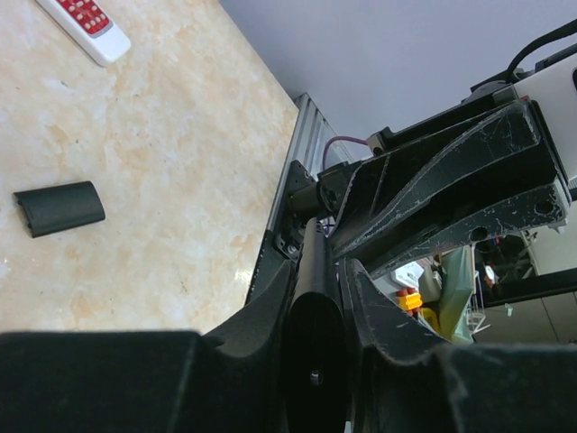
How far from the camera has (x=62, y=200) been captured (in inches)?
14.01

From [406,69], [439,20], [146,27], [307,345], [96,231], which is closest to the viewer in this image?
[307,345]

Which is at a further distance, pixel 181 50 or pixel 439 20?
pixel 439 20

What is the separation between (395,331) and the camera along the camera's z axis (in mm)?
79

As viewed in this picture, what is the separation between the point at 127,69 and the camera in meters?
0.470

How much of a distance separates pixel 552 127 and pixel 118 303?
14.55 inches

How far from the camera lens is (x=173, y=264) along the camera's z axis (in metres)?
0.440

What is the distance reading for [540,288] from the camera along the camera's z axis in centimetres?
409.3

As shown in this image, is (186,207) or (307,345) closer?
(307,345)

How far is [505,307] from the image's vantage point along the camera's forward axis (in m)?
4.258

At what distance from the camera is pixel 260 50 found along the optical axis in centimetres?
79.1

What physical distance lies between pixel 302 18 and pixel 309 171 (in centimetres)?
28.8

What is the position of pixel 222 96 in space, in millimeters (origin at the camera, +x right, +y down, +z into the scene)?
(-100, -184, 607)

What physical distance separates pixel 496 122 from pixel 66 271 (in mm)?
347

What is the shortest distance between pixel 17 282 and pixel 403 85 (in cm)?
72.9

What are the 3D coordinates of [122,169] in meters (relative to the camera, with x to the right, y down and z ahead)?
(-0.173, -0.050, 0.425)

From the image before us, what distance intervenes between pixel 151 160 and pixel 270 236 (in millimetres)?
209

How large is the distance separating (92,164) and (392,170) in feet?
1.010

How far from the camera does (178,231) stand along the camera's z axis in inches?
18.11

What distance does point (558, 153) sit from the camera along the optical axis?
182 millimetres

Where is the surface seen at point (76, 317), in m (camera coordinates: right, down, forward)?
(-0.178, 0.085, 0.343)

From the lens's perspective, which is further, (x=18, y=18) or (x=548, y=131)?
(x=18, y=18)

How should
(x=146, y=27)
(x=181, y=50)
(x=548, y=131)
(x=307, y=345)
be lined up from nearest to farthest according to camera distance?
(x=307, y=345) < (x=548, y=131) < (x=146, y=27) < (x=181, y=50)
